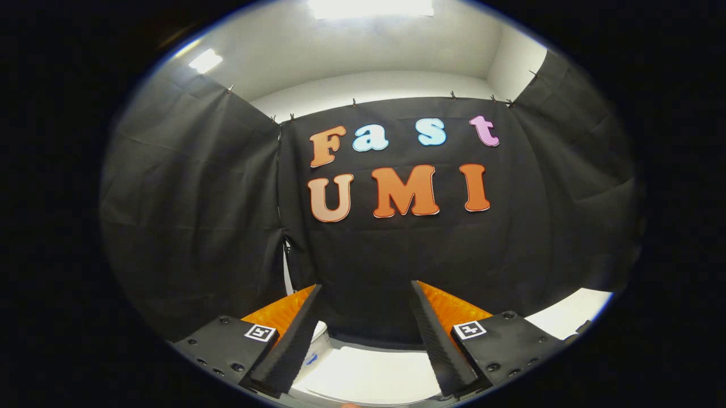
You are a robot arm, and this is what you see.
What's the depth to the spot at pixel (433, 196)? 107.6 centimetres.
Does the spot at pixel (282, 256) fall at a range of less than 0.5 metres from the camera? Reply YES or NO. NO.
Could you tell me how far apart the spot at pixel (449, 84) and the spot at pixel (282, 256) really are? 222.2 centimetres.
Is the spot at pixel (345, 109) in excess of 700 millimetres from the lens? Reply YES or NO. YES.
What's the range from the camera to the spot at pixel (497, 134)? 103.4 centimetres.
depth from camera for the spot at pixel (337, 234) 120.5 centimetres.
